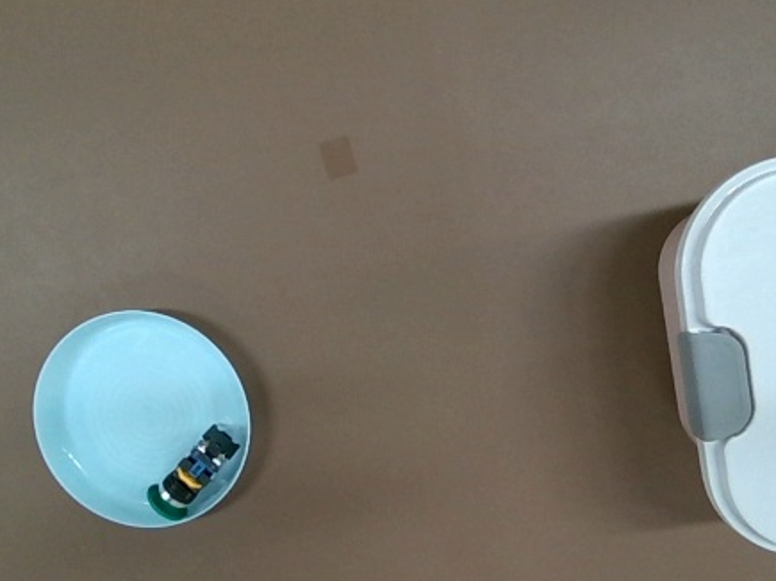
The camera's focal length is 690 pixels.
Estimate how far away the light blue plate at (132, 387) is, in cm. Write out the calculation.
Physical size ~ 18.1 cm
Opposite edges: (141, 312), (141, 526)
Size in the image = 526 - 312 = 214 px
Depth = focal length * physical size / size in the image = 690 * 18.1 / 214 = 58.4 cm
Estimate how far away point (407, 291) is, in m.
0.55
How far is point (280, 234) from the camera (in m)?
0.55
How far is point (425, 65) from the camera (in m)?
0.53
